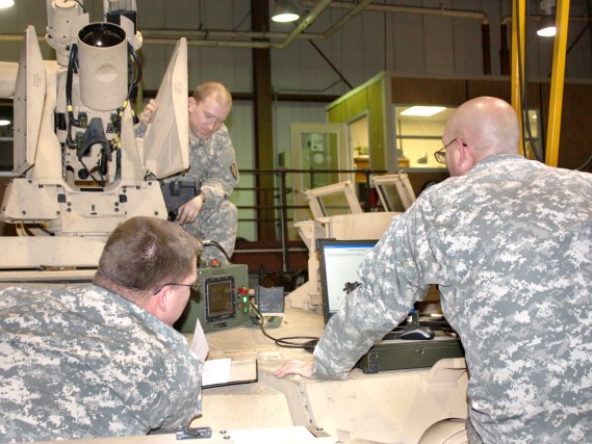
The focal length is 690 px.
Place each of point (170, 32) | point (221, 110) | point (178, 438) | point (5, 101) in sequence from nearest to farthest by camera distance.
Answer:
1. point (178, 438)
2. point (221, 110)
3. point (5, 101)
4. point (170, 32)

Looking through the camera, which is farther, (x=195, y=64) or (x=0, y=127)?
(x=195, y=64)

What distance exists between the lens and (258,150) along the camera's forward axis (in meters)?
10.5

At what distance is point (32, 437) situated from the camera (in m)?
1.25

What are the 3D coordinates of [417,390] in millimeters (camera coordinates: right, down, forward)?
(356, 493, 2006)

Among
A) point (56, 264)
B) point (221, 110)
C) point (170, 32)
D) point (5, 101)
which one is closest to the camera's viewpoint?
point (56, 264)

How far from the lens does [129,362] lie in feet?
4.48

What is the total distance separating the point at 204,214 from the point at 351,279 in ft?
4.05

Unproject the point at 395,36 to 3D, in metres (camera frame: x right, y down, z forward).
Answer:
(1.68, -3.11, 11.54)

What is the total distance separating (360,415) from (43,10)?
9.70m

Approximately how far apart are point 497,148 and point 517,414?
0.73 metres

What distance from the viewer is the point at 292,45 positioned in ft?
36.4

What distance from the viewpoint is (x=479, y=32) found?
466 inches

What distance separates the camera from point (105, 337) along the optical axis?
1387 millimetres

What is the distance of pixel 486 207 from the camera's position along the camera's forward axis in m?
1.73

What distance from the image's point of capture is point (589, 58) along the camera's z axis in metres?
11.8

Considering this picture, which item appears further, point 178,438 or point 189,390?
point 189,390

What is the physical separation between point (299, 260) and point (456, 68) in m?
5.29

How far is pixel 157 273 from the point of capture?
5.24 feet

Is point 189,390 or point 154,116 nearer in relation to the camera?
point 189,390

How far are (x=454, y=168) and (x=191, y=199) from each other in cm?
128

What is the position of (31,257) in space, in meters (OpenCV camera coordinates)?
(-0.95, 0.13, 2.50)

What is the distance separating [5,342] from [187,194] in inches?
62.8
